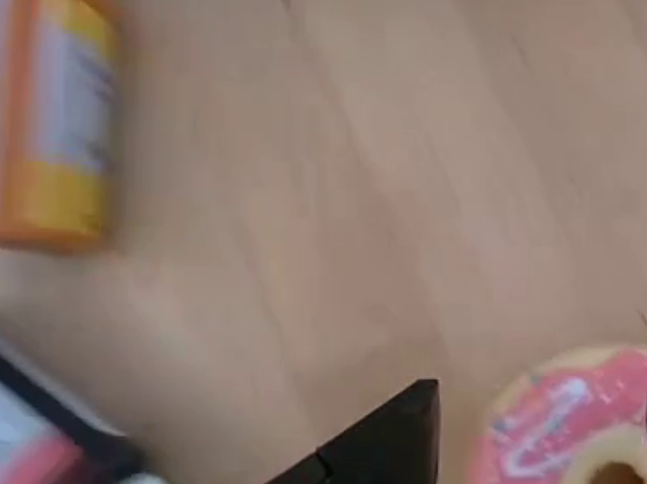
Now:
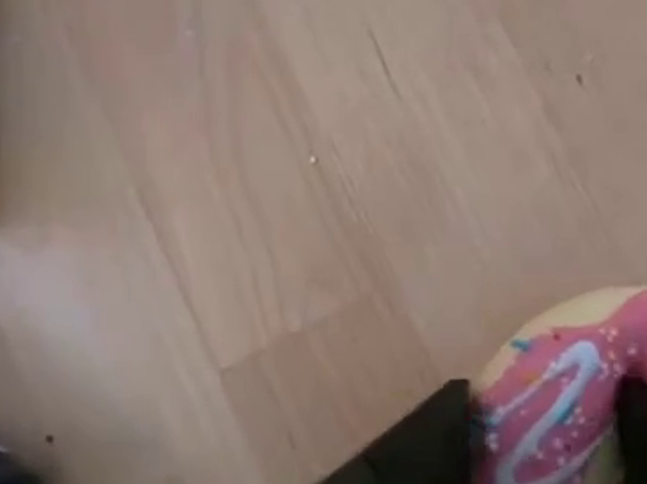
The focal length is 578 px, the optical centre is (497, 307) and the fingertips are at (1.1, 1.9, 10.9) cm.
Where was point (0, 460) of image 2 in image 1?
[122, 442]
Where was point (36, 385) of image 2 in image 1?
[144, 382]
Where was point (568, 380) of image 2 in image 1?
[561, 402]
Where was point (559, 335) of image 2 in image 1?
[561, 373]
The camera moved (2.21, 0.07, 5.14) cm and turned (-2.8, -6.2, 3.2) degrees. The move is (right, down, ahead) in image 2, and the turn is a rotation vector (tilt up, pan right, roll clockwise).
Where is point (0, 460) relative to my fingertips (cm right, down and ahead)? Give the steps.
Match in image 1: (122, 442)
Lens distortion: small
With the camera's turn undone = (122, 442) rotated by (2.8, 6.2, -3.2) degrees = (215, 423)
Shift in x = 215 - 0 = 215 px
Pixels from centre = 215 - 497 = -282 px
Depth = (focal length * move right - pixels from centre * move ahead) / shift = (578 * 2.21 - (-282) * 5.14) / 215 = (1277.38 - (-1449.48)) / 215 = 2726.86 / 215 = 12.7 cm
Right of the camera ~ -11.1 cm
Down from the camera ~ 3.4 cm
Offset = (right, down, depth) - fingertips = (-11.1, 3.4, 12.7) - (1.1, 1.9, 10.9) = (-12.2, 1.5, 1.8) cm
Between the fingers? no
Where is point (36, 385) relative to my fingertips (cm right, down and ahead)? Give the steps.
Match in image 1: (144, 382)
Lens distortion: small
With the camera's turn undone = (144, 382) rotated by (2.8, 6.2, -3.2) degrees = (230, 367)
Shift in x = 230 - 36 = 194 px
Pixels from centre = 230 - 497 = -267 px
Depth = (focal length * move right - pixels from centre * move ahead) / shift = (578 * 2.21 - (-267) * 5.14) / 194 = (1277.38 - (-1372.38)) / 194 = 2649.76 / 194 = 13.7 cm
Right of the camera ~ -11.1 cm
Down from the camera ~ 1.9 cm
Offset = (right, down, depth) - fingertips = (-11.1, 1.9, 13.7) - (1.1, 1.9, 10.9) = (-12.2, 0.0, 2.8) cm
Between the fingers? no
